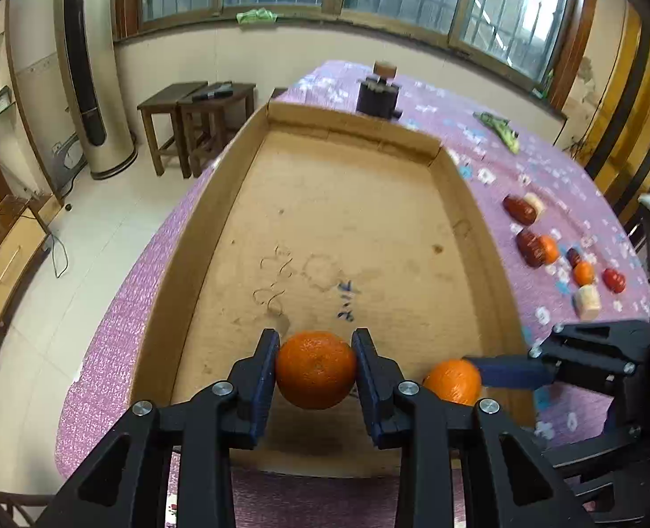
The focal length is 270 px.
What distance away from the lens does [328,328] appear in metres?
0.15

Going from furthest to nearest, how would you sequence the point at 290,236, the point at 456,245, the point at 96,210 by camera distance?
1. the point at 96,210
2. the point at 456,245
3. the point at 290,236

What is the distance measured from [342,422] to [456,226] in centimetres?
19.4

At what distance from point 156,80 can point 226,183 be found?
175.5cm

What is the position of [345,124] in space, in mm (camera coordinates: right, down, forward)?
(23, -147, 264)

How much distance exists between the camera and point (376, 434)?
6.7cm

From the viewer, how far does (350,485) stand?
0.10 meters

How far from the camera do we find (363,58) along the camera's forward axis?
3.434 ft

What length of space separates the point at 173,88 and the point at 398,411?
5.625 ft

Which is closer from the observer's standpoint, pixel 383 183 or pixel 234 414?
pixel 234 414

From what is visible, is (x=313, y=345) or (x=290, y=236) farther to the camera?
(x=290, y=236)

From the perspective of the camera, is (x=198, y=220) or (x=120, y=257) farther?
(x=120, y=257)

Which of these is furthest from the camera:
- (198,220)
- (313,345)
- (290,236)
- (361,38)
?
(361,38)

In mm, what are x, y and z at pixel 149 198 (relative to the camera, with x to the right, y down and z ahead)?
(-948, -362, 1239)

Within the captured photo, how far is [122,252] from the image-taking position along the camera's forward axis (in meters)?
1.01

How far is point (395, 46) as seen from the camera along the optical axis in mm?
966

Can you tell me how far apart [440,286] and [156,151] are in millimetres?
1598

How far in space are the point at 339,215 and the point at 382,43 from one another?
1.29m

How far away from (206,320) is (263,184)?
12.4 centimetres

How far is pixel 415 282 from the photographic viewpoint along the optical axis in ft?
0.61

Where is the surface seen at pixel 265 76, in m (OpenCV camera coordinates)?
(-0.303, -0.994, 1.178)

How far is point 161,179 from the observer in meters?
1.34

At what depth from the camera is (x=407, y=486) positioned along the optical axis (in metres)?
0.05
